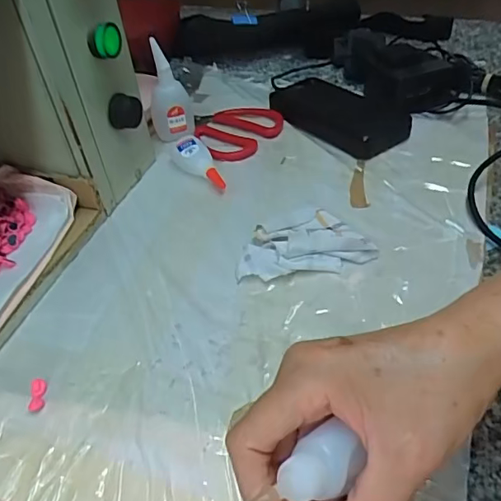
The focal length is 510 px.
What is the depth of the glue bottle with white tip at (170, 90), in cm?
54.1
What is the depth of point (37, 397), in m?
0.34
